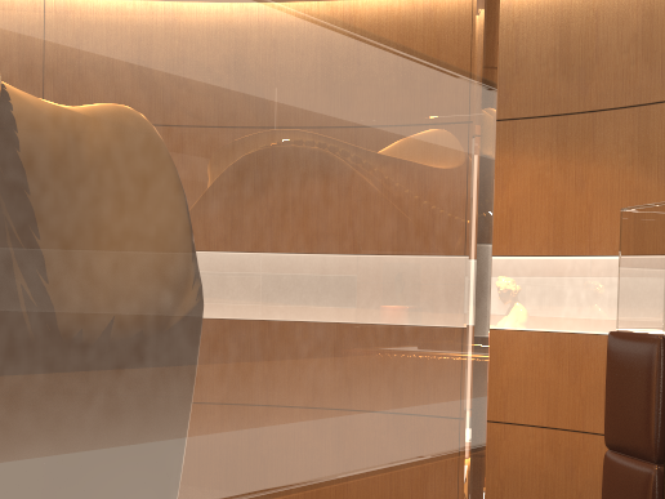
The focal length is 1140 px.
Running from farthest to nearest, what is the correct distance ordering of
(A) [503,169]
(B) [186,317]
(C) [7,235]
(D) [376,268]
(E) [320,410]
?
(A) [503,169]
(D) [376,268]
(E) [320,410]
(B) [186,317]
(C) [7,235]

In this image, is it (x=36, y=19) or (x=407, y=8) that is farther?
(x=407, y=8)

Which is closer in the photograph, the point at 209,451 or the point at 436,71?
the point at 209,451

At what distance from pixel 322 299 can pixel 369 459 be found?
0.06 metres

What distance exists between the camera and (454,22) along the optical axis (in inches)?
16.0

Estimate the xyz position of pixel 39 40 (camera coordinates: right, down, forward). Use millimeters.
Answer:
(-61, -44, 251)

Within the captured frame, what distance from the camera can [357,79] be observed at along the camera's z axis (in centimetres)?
35

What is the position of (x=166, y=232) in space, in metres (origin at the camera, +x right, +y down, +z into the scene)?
(-0.04, 0.00, 0.28)

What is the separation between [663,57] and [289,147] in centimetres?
556

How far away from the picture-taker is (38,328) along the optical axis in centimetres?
25

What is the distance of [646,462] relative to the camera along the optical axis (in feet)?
14.0

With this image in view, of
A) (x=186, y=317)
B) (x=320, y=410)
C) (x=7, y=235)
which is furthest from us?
(x=320, y=410)

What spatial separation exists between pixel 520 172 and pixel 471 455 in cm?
590

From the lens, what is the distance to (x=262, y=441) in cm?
31

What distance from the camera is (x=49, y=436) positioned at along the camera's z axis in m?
0.25

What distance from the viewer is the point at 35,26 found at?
250 millimetres

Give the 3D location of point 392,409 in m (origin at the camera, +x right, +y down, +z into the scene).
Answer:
(0.02, 0.05, 0.37)

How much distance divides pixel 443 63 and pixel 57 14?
0.57ft

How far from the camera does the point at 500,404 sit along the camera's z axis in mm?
6218

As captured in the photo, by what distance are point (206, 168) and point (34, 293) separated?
0.06 meters

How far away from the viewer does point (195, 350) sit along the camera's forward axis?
29 centimetres

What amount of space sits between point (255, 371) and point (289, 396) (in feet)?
0.06

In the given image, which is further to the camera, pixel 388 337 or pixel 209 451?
pixel 388 337
